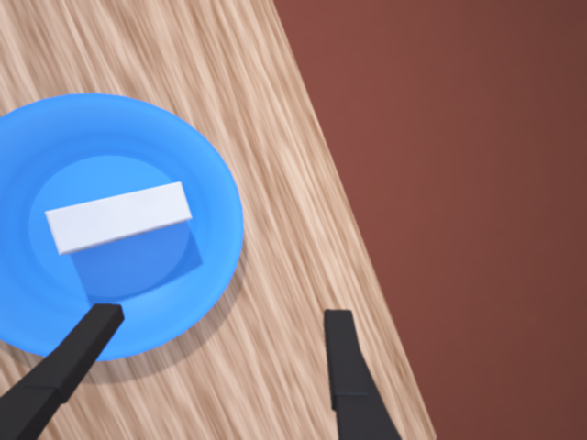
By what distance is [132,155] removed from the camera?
233 millimetres

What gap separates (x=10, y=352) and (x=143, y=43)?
0.744 ft

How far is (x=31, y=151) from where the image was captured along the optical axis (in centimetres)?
20.1

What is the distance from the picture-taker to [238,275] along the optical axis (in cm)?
26.5

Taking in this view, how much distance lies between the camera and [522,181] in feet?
5.578

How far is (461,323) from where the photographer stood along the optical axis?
140.6cm

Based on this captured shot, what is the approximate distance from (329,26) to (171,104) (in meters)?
1.173

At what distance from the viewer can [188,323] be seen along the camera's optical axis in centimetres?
22.7

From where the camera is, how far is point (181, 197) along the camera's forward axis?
21.1cm

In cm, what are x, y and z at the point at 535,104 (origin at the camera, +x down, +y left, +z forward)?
(-64.0, -134.4, 181.7)

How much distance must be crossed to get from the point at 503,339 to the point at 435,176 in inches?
33.06

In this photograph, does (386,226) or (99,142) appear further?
(386,226)

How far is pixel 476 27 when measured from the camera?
64.07 inches

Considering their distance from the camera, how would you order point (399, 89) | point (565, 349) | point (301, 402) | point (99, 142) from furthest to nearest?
point (565, 349) → point (399, 89) → point (301, 402) → point (99, 142)

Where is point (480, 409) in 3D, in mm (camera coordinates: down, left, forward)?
(820, -808, 1414)

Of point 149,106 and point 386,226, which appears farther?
point 386,226

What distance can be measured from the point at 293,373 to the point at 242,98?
240 millimetres
